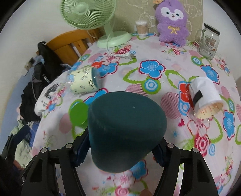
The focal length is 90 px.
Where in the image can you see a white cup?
(206,98)

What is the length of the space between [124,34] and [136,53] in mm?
162

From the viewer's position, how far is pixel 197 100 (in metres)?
0.126

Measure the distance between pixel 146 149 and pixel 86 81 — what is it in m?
0.183

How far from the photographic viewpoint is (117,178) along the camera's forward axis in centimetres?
13.5

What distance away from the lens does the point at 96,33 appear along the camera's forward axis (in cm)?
41.3

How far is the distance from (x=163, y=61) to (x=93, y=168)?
333 mm

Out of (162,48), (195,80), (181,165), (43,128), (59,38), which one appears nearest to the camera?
(181,165)

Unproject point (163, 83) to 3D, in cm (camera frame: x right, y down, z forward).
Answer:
(10.7, -4.8, 20.5)

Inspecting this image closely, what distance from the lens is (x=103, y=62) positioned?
299 millimetres

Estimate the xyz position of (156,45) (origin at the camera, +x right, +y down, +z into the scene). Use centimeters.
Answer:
(14.2, -22.1, 28.8)

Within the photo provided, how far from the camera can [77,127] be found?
8.13 inches

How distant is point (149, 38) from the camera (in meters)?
0.330

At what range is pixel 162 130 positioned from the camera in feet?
0.217

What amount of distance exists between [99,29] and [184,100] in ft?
1.851

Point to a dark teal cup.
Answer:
[124, 129]

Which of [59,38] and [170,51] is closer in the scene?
[170,51]

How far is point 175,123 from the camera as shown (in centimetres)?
15.8
